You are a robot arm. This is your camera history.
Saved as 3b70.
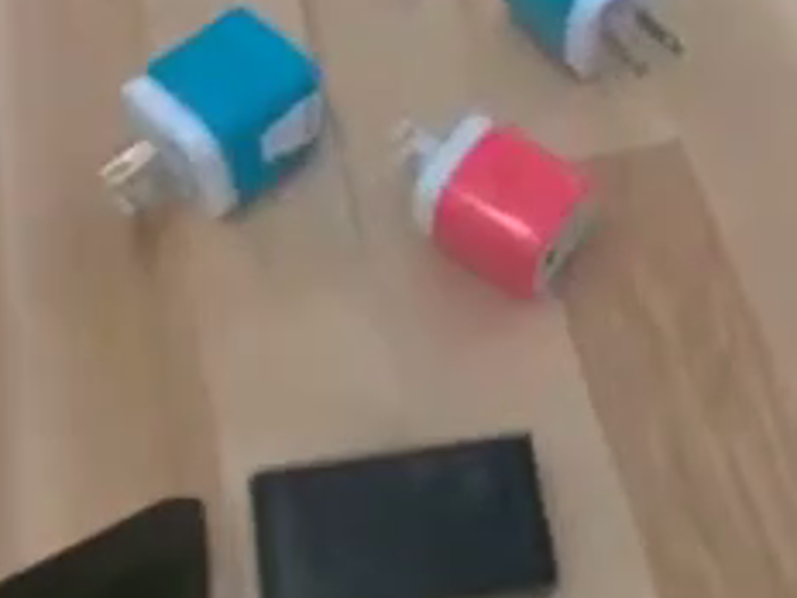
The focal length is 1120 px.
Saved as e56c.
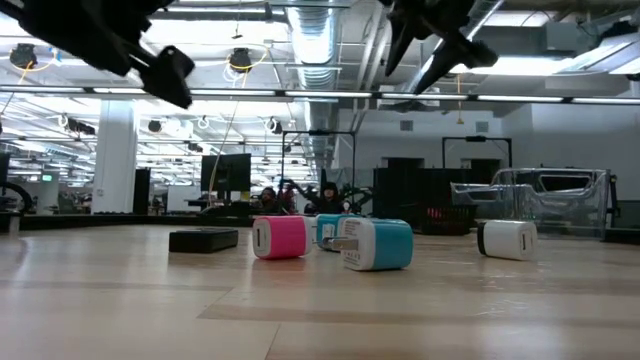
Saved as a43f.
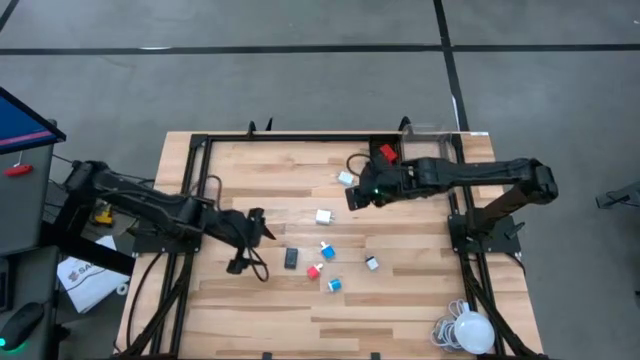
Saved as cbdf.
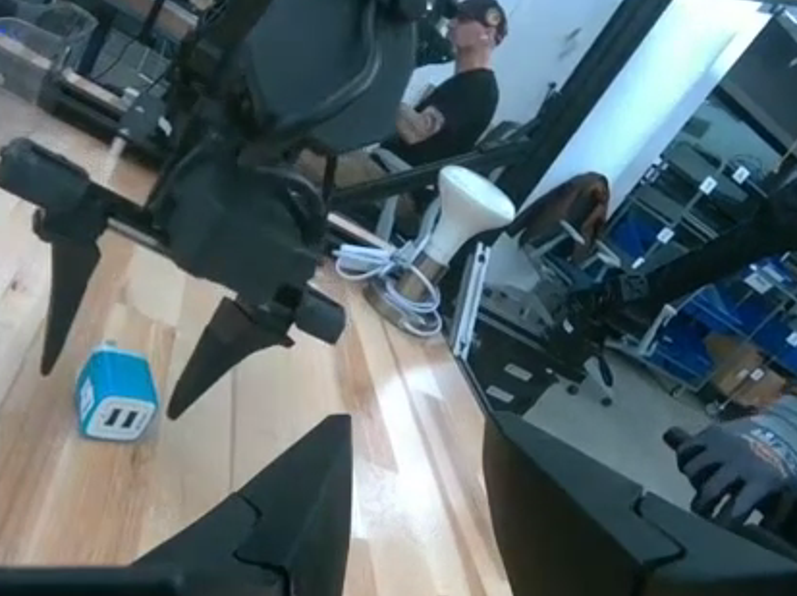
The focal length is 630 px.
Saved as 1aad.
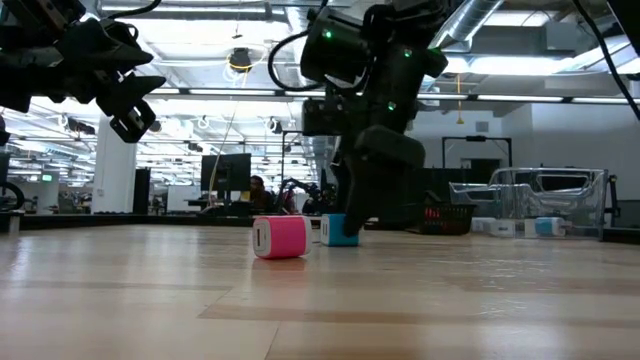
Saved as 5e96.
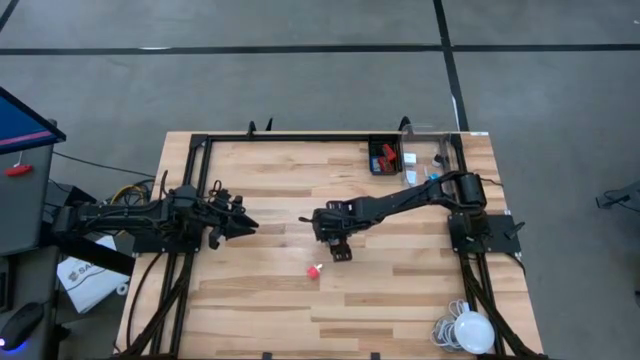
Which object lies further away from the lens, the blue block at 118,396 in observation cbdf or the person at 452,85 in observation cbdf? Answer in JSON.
{"result": "person"}
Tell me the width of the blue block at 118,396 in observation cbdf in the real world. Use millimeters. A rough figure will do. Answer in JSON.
{"result_mm": 40}
